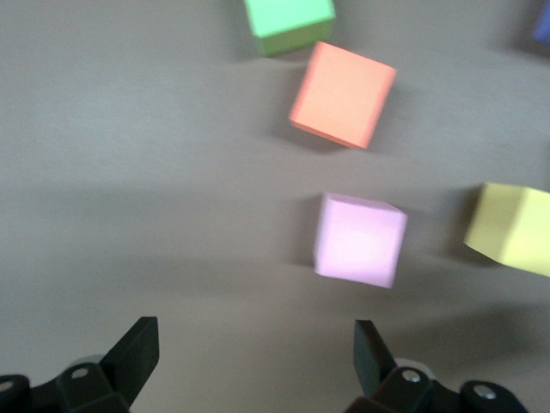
Input: What is the distance between the camera and the pink block at x=360, y=240 in centimetres? A rough figure will do.
Output: 27 centimetres
Input: Depth estimate for point x=216, y=205, please. Use centimetres. A rough figure will do.
Output: 33 centimetres
Input: From the viewpoint of this shot, is point x=431, y=233 under 19 centimetres away?
Output: no
Input: Guess how far point x=18, y=78 is from the lens. Use centimetres. A rough figure will do.
Output: 33 centimetres
Input: Can you see whether point x=499, y=394 or point x=480, y=166 is farther from the camera?
Output: point x=480, y=166
Input: i need the depth for point x=424, y=242
Use centimetres. A rough figure will do.
Output: 32 centimetres
Input: Based on this photo, what's the distance between the pink block at x=360, y=240 and point x=480, y=166 in centimetres? A rough figure will do.
Output: 15 centimetres
Input: At what distance from the camera does point x=417, y=33 appear in centimetres? A rough figure will do.
Output: 30 centimetres
